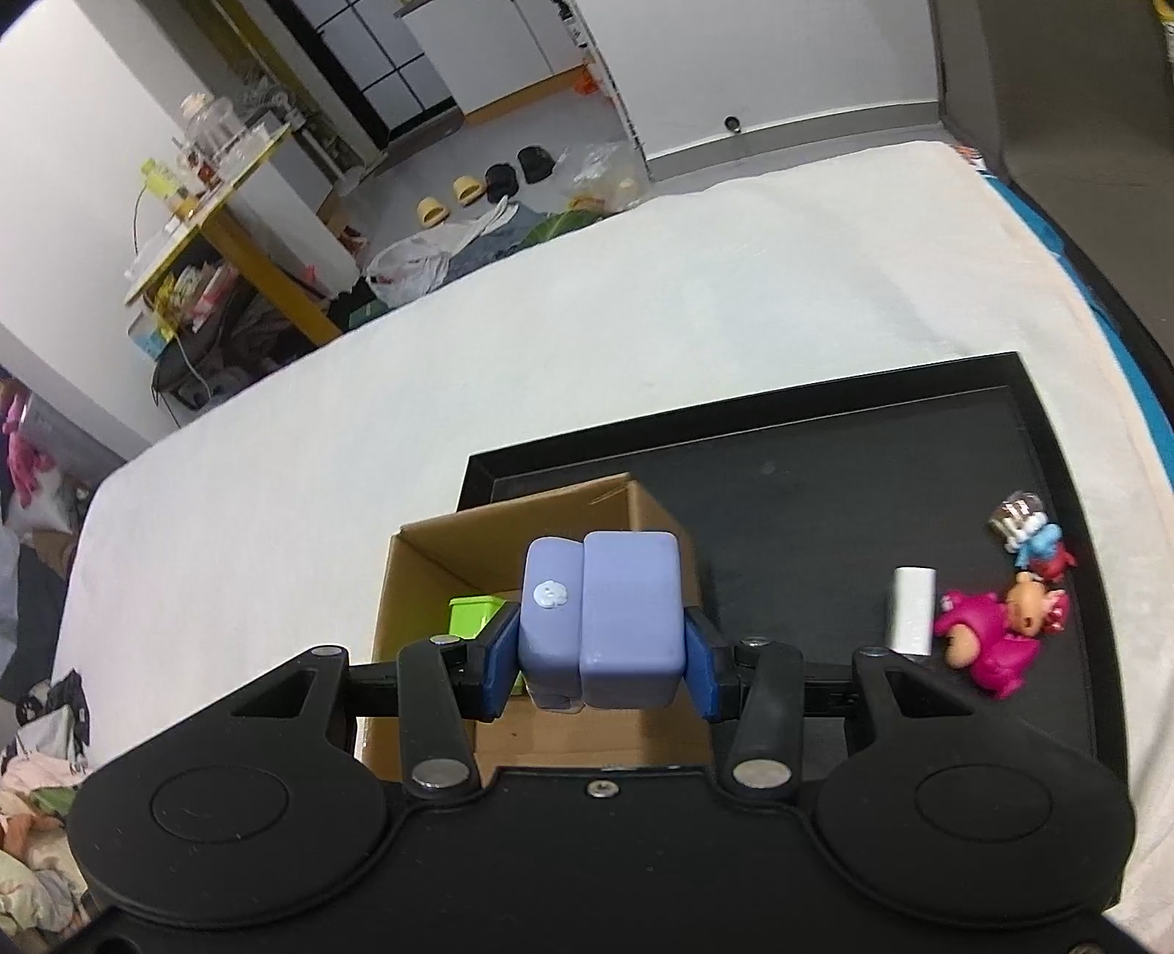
In camera depth, does carrying the lilac plastic block at x=633, y=617 to the black tray at x=800, y=494 take it farther from the lens or closer to the lens?
farther
Which is it in the photo: is the black tray at x=800, y=494 to the left or to the right of the brown cardboard box at x=470, y=551?
right
Is the lilac plastic block at x=633, y=617 narrow enough for fingers limited to a 5 centimetres opening? Answer yes or no.
yes
Is the lilac plastic block at x=633, y=617 farther from or closer to the camera than the brown cardboard box at x=470, y=551? State which.
closer
